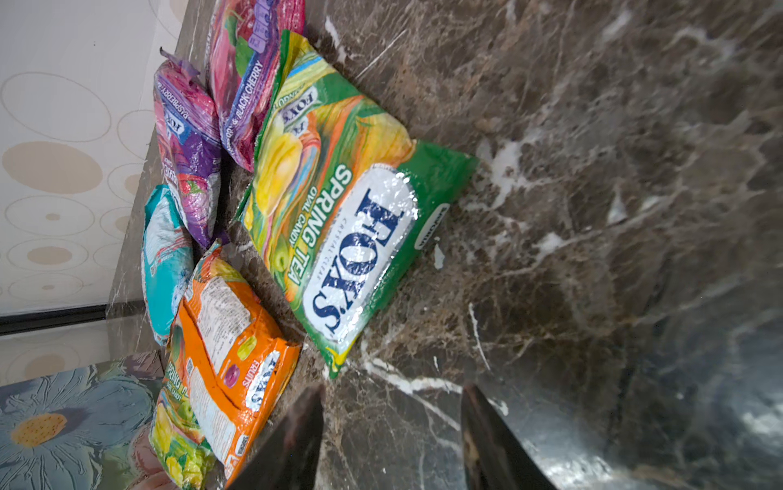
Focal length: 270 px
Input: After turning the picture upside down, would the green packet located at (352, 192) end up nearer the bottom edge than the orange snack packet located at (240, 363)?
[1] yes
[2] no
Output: [1] yes
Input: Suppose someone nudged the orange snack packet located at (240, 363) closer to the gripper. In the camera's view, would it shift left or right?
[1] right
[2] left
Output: [1] right
